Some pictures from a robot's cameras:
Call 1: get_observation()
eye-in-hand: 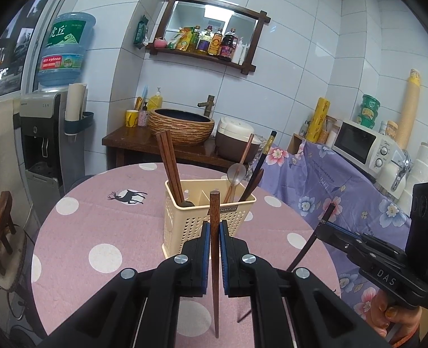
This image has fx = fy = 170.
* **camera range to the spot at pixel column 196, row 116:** 108.8 centimeters
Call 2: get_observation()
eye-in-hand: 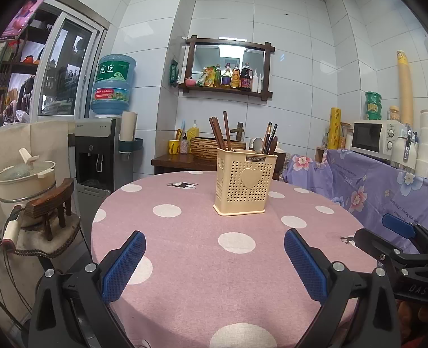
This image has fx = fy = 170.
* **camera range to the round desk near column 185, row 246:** 28.0 centimeters
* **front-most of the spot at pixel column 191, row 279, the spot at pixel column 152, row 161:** the spot at pixel column 191, row 279
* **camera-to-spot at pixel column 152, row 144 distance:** 108.0 centimeters
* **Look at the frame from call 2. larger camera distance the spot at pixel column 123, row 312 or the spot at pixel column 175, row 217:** the spot at pixel column 175, row 217
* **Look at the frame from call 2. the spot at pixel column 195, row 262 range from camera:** 24.3 centimeters
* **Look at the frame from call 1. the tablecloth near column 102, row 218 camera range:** 33.4 centimeters
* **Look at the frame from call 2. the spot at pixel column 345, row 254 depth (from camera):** 25.5 centimeters
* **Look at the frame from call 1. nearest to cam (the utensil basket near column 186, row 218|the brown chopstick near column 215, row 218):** the brown chopstick
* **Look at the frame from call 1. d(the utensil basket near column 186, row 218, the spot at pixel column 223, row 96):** 112.7 centimeters
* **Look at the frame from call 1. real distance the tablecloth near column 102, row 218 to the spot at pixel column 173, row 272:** 36.7 centimeters
